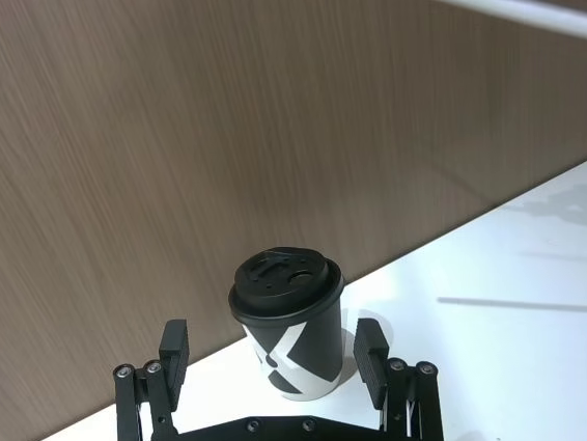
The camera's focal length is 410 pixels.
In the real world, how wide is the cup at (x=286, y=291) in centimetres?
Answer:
7.6 cm
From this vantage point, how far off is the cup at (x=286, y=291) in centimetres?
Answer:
28.7 cm
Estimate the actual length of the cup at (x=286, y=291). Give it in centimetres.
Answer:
12.3 cm
